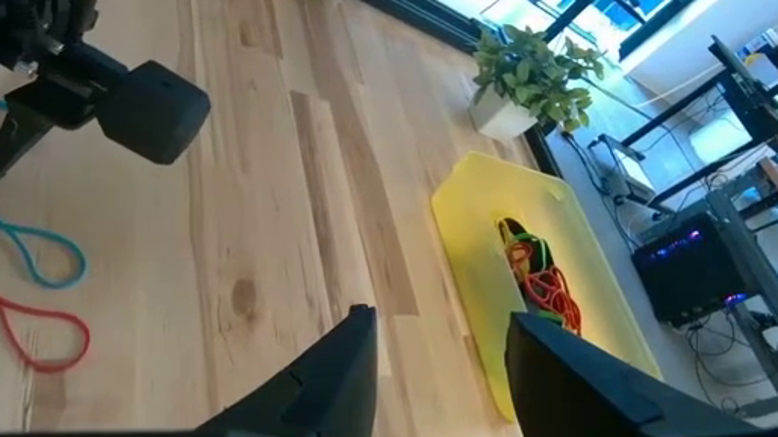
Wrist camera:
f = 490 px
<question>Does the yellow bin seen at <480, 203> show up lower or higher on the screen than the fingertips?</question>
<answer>higher</answer>
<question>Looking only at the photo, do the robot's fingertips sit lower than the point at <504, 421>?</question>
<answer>no</answer>
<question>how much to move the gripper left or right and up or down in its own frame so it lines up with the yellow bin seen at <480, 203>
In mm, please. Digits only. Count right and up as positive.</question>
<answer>60, -75</answer>
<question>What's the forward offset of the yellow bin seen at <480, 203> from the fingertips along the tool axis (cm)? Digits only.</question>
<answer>35.0</answer>
